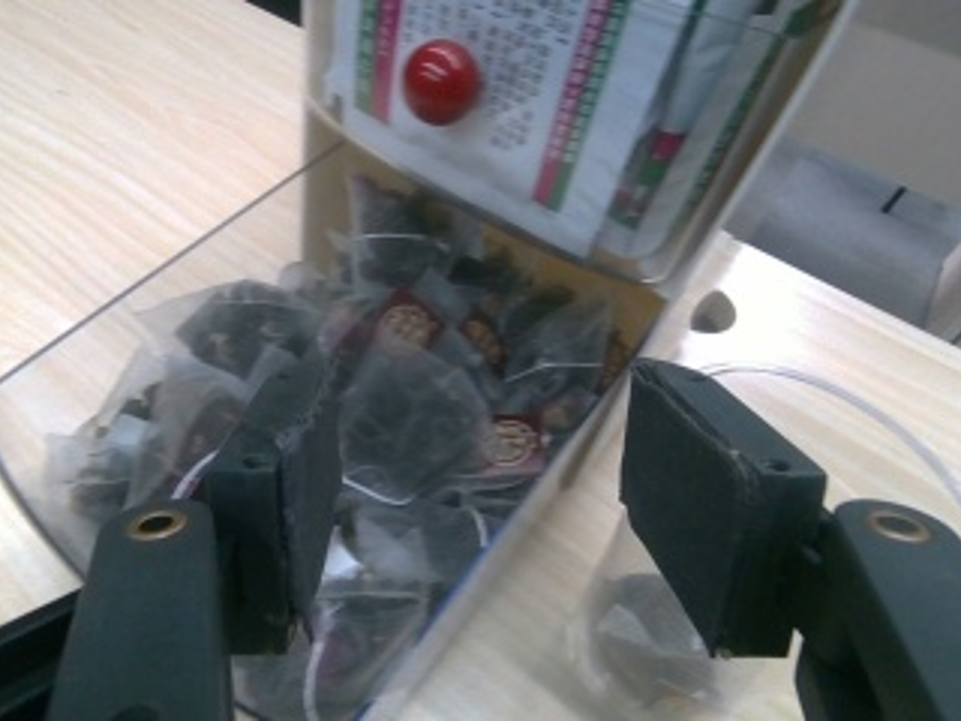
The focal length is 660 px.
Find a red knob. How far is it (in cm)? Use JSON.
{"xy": [442, 73], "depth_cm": 13.6}
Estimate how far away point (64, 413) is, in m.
0.176
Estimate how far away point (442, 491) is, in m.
0.183
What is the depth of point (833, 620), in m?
0.065
